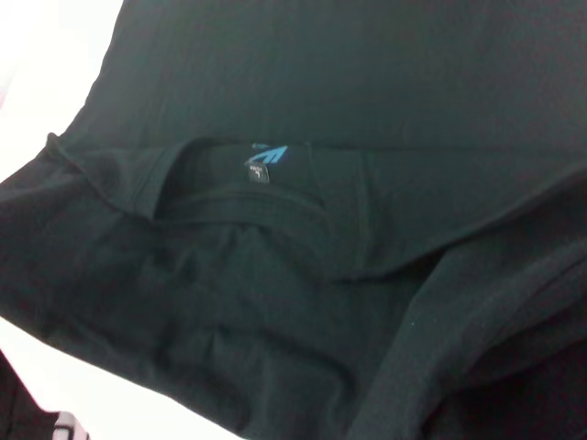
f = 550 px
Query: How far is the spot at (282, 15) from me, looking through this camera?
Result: About 41.0cm.
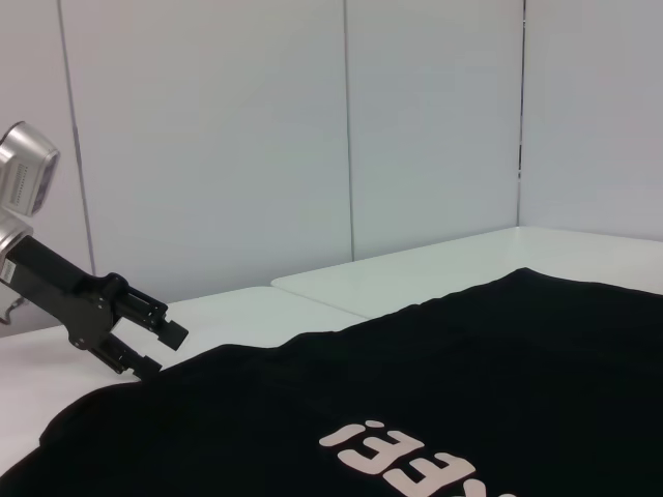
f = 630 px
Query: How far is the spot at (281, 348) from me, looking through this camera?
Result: About 61.7cm.
